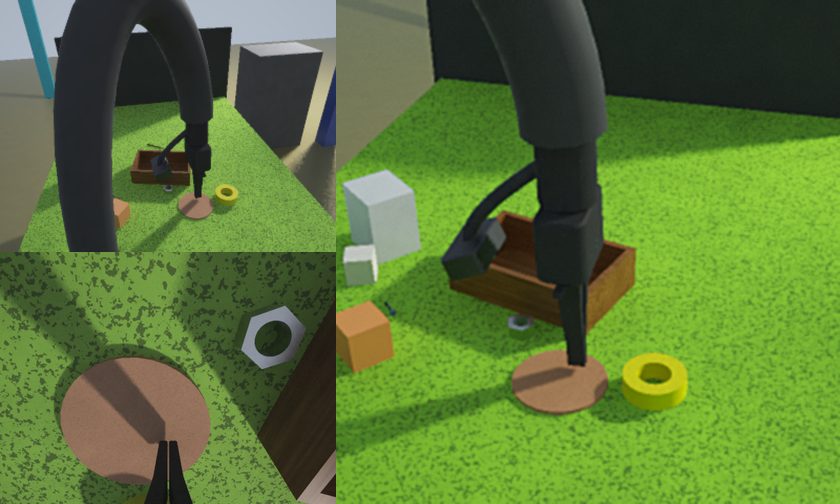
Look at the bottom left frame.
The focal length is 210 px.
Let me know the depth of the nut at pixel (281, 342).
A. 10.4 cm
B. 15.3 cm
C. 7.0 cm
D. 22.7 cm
A
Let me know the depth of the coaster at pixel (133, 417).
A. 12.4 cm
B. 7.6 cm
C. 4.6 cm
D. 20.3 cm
A
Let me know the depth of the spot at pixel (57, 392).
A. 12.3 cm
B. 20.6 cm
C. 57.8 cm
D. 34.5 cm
A
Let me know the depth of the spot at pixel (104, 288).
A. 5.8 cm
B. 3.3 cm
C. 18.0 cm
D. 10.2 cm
D
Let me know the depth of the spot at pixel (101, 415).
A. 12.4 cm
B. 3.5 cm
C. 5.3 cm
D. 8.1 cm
A
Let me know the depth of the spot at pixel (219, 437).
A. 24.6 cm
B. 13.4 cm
B
